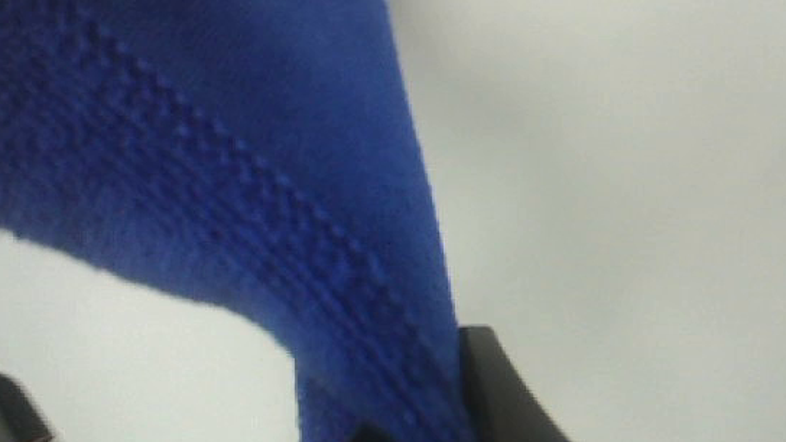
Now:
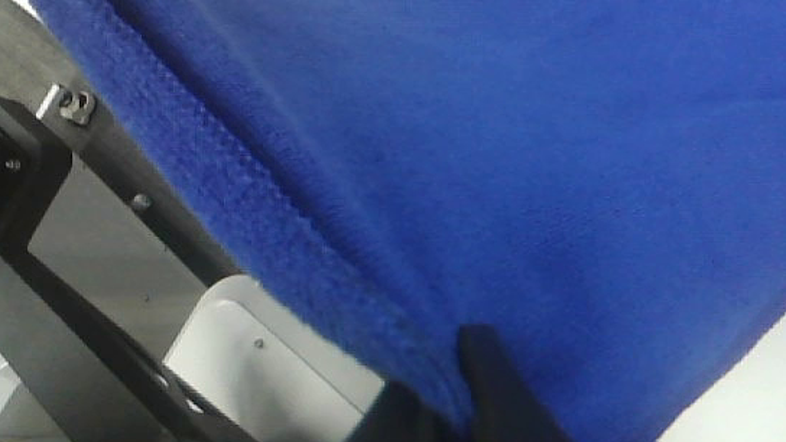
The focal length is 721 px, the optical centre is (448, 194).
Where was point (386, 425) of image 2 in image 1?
on the gripper
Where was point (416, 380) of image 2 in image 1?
on the gripper
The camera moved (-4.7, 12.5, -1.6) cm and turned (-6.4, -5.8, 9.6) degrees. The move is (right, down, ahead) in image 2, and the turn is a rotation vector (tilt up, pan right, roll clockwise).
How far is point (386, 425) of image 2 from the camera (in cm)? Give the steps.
Match in image 1: it moves with the camera, so can't triangulate
Estimated depth ≈ 8.6 cm
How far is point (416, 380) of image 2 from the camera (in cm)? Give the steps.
Match in image 1: it moves with the camera, so can't triangulate
Estimated depth ≈ 9.7 cm
